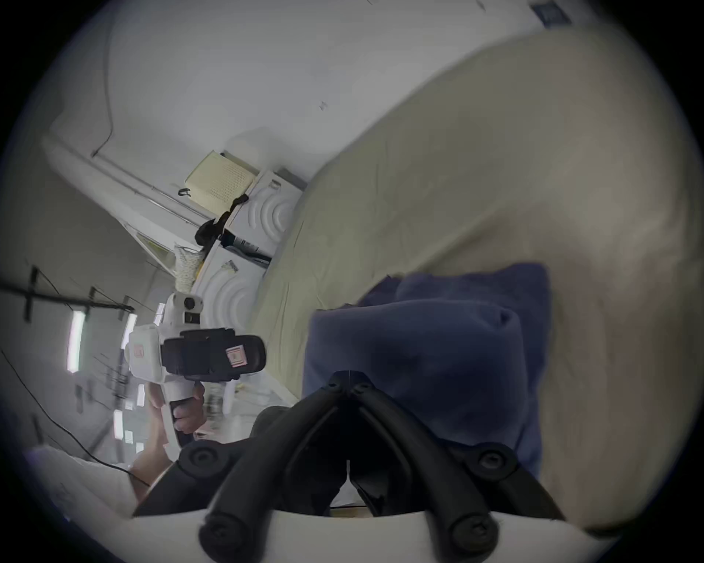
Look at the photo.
Operator: Point column 242, row 239 to point column 332, row 225, how far in m? Return JSON.
Robot: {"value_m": 0.87}
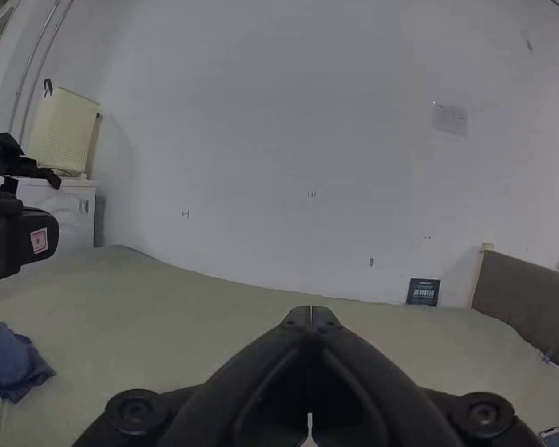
Operator: Point column 454, row 139 to point column 229, row 187, how far in m? Return JSON.
Robot: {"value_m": 1.18}
